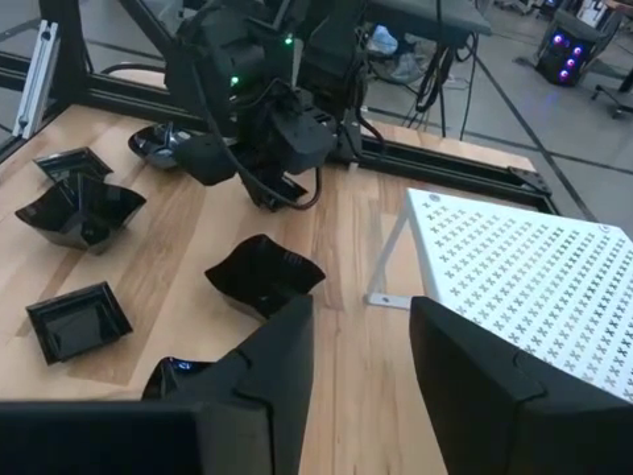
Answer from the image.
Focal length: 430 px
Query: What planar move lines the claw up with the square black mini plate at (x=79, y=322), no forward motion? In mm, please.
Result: Left 211 millimeters, then down 132 millimeters.
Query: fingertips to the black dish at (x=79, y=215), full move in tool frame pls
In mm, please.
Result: Left 257 millimeters, then down 73 millimeters, then forward 317 millimeters.
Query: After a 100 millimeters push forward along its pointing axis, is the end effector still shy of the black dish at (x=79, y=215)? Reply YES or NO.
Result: YES.
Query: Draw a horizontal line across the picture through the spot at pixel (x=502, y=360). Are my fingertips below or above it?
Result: Above.
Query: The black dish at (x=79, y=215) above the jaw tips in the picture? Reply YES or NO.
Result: YES.
